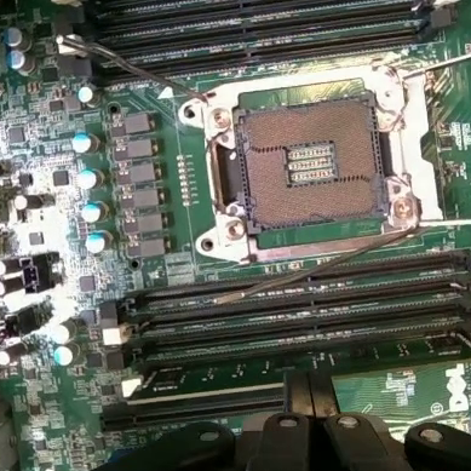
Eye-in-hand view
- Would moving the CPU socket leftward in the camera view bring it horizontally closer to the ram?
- No
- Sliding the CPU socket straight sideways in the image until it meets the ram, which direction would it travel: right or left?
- Right
